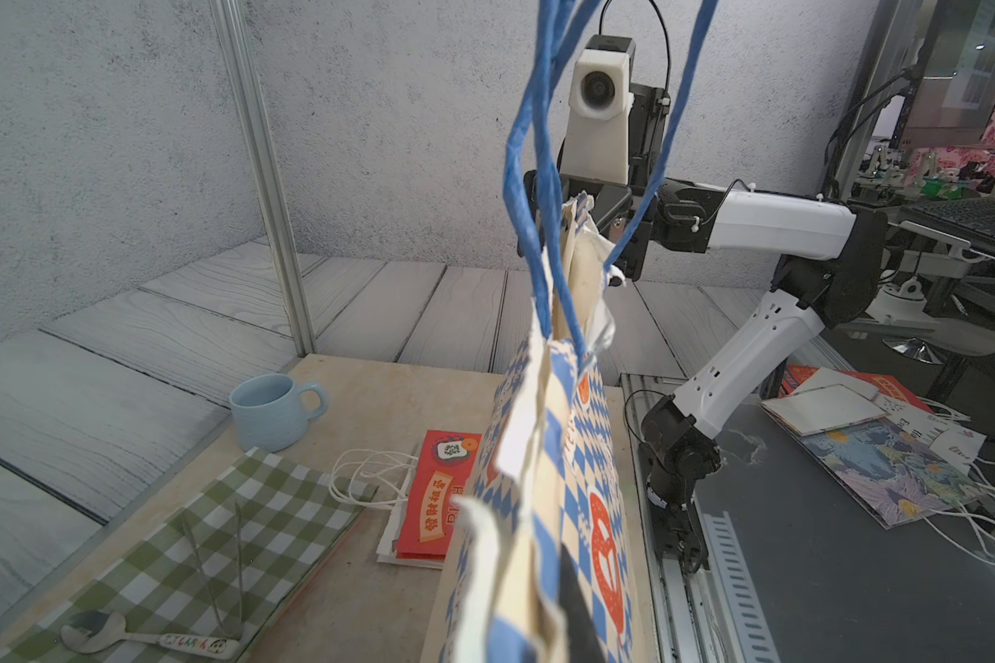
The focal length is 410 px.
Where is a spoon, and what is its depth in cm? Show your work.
Location: (96, 628)
Endpoints: (61, 630), (215, 637)
Size in pixels = √((215 - 61)² + (637 - 630)²) = 154 px
True size ≈ 14.8 cm
Distance from the camera = focal length × true size / size in pixels = 410 × 14.8 / 154 = 39.4 cm
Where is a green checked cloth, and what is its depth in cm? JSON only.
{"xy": [289, 510], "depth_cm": 53.2}
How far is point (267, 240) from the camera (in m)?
0.79
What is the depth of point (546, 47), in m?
0.08
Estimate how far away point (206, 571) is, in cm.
45.9
